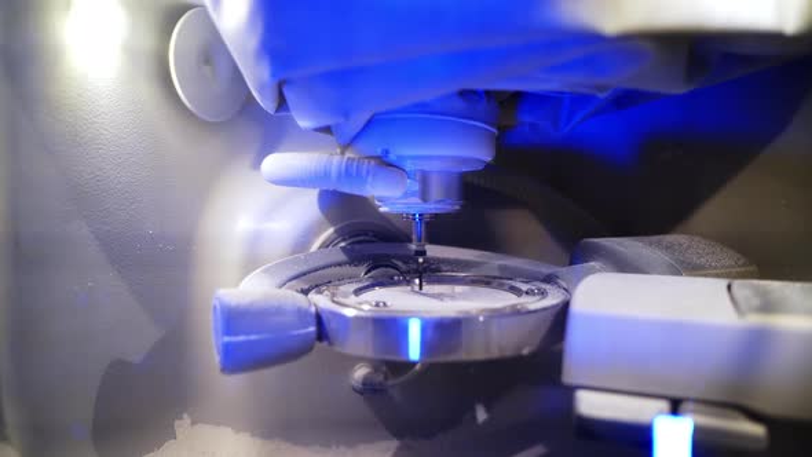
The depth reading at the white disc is 0.409 metres.
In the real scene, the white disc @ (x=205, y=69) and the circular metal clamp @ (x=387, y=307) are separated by 0.211 metres, point to point.
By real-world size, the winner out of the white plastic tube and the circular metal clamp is the circular metal clamp.
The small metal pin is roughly 0.006 metres across.
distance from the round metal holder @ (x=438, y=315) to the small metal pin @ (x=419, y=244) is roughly 0.088 metres
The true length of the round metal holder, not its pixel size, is 0.093 metres.
